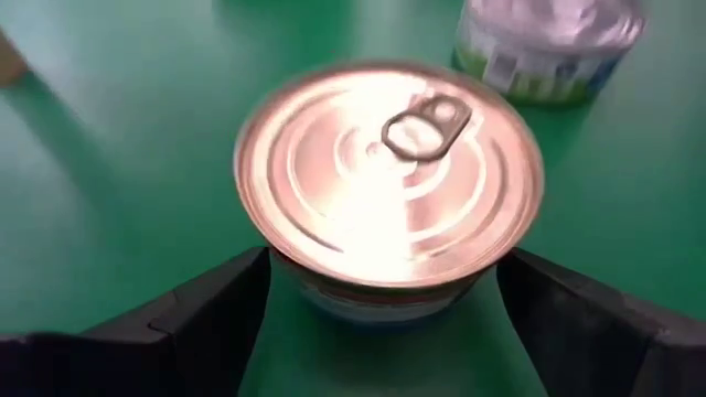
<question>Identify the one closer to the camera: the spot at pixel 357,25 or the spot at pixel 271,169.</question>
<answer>It looks like the spot at pixel 271,169 is nearer.</answer>
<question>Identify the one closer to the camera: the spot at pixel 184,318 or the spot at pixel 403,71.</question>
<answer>It looks like the spot at pixel 184,318 is nearer.</answer>
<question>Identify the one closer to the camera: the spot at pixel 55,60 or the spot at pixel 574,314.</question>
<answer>It looks like the spot at pixel 574,314 is nearer.</answer>
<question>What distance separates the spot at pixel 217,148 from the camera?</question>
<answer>The depth is 6.6 inches.</answer>
